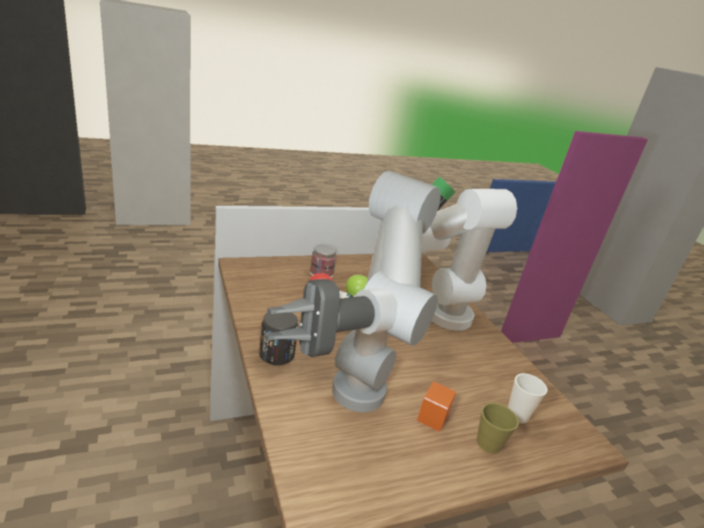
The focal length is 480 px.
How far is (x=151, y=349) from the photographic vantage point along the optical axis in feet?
7.287

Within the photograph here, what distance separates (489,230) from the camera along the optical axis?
128.5 cm

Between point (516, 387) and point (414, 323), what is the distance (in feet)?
1.540

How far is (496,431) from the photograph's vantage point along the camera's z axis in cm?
98.4

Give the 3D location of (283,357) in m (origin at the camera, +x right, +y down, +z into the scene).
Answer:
(-0.163, 0.223, 1.148)

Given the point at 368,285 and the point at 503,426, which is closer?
the point at 368,285

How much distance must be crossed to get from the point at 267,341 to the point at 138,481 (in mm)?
920

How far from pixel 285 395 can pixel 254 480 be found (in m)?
0.816

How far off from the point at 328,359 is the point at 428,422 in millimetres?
293

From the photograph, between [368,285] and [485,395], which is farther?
[485,395]

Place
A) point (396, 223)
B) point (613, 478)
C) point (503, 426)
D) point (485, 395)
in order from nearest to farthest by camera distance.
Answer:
point (396, 223) < point (503, 426) < point (485, 395) < point (613, 478)

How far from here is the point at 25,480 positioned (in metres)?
1.577

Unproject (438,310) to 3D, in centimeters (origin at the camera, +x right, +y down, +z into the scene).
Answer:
(25.9, 13.8, 143.8)

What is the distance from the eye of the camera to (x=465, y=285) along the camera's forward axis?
1.368 meters

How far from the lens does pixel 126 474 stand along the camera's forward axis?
65.07 inches

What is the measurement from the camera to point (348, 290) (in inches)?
57.23

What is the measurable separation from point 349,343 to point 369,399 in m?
0.132

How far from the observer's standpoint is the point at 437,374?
4.030 feet

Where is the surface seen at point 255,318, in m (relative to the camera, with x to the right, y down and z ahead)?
(-0.263, 0.148, 1.317)

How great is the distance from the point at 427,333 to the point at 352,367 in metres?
0.408

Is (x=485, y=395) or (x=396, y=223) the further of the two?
(x=485, y=395)

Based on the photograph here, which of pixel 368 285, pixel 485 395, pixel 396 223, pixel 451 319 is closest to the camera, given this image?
pixel 368 285

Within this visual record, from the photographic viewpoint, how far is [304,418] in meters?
1.029
